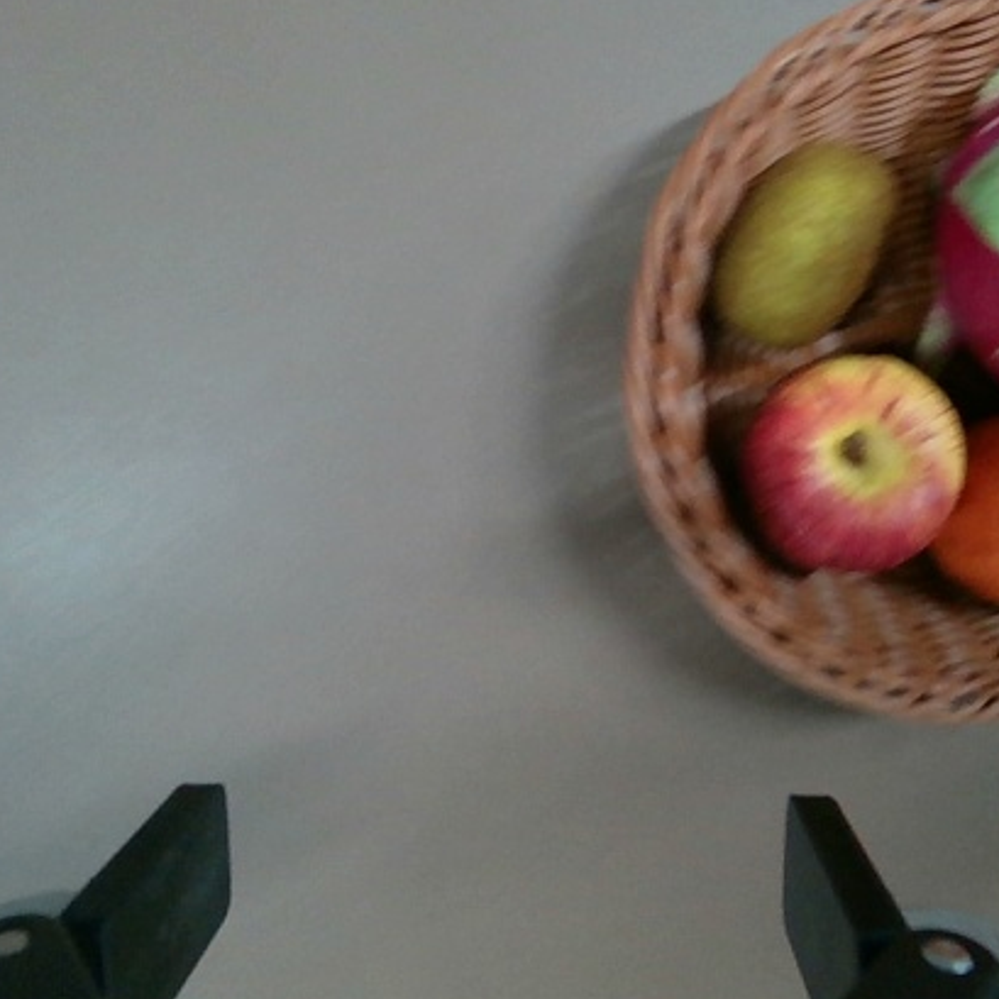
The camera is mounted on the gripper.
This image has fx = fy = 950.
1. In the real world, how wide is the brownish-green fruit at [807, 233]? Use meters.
0.047 m
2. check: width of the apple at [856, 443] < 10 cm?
yes
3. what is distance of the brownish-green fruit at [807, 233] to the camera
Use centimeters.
29.1 cm
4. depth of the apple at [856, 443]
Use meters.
0.297 m
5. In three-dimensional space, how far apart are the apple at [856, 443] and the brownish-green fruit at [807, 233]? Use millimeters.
67 mm
